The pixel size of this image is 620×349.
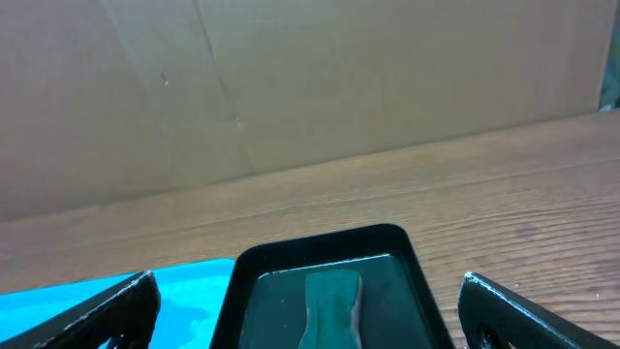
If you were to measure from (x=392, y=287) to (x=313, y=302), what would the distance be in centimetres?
8.4

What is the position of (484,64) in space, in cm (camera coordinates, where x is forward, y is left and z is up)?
(54.8, -31.2, 19.1)

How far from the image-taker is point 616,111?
0.561 metres

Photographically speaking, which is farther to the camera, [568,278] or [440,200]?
[440,200]

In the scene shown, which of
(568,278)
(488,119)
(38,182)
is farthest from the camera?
(38,182)

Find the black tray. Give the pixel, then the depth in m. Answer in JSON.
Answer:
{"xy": [274, 308], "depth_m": 0.326}

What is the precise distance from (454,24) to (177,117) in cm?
52.2

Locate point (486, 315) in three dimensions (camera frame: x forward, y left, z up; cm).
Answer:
(8.1, -4.6, -3.7)

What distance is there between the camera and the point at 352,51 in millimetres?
542

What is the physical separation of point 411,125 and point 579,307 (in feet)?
1.325

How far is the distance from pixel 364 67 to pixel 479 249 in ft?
1.167

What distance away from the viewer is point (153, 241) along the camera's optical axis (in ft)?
1.675

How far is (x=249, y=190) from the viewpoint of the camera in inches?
23.78

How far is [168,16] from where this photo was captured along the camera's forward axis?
519 mm

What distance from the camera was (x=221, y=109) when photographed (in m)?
0.597

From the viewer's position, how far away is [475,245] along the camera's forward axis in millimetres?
345

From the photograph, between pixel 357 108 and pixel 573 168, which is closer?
pixel 573 168

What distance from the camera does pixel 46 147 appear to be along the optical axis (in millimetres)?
652
